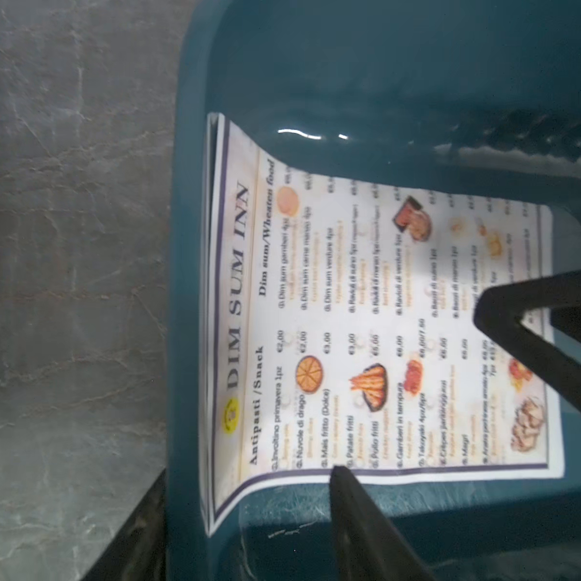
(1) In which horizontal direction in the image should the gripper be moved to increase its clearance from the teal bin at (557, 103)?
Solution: left
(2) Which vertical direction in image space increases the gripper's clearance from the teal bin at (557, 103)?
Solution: down
